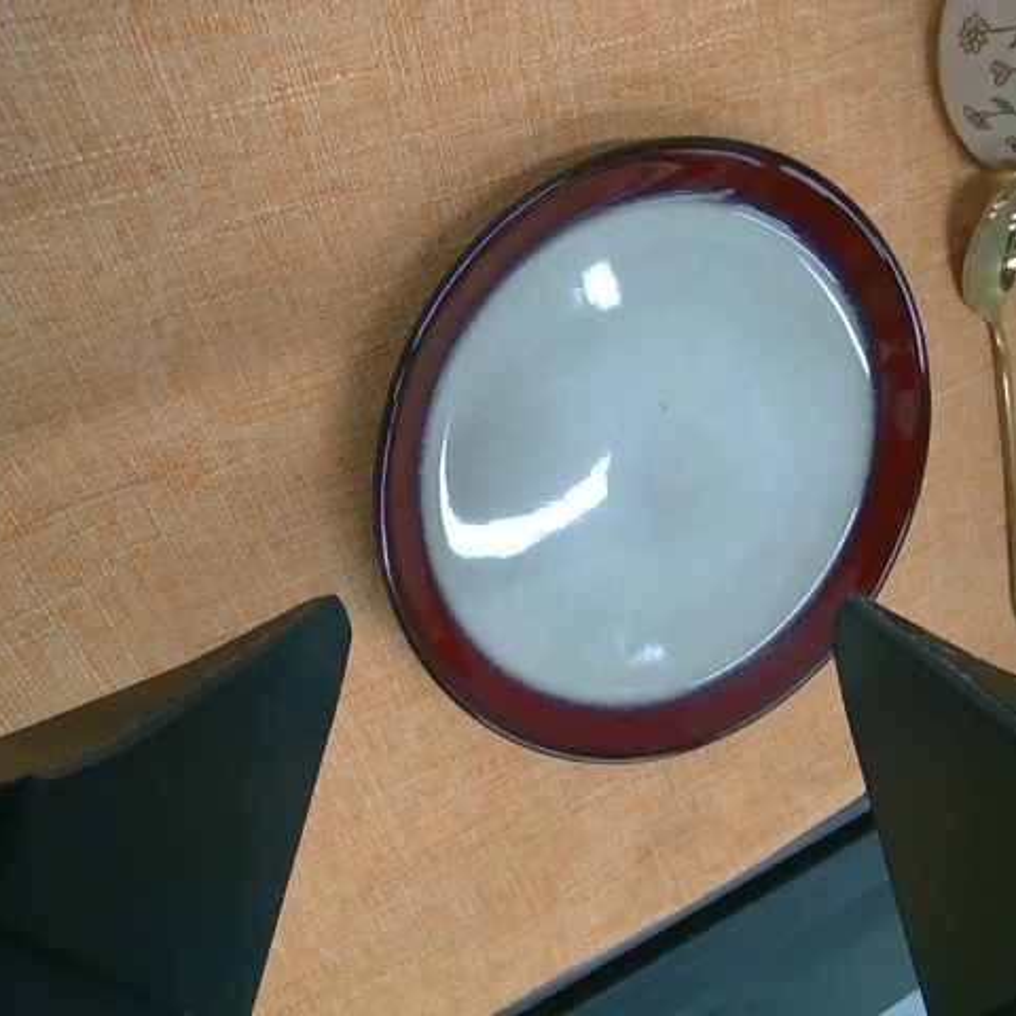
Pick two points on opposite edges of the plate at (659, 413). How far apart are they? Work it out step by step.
Real size ≈ 19.5 cm
Edges: (463, 705), (837, 191)
Apparent size = √((837 - 463)² + (705 - 191)²) = 636 px
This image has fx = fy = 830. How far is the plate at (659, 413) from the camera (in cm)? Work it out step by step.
Distance = focal length · real size / apparent size = 830 · 19.5 / 636 = 25.4 cm
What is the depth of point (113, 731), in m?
0.085
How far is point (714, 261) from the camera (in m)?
0.257
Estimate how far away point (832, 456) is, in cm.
30.1
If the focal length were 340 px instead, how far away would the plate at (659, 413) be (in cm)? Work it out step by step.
Distance = focal length · real size / apparent size = 340 · 19.5 / 636 = 10.4 cm
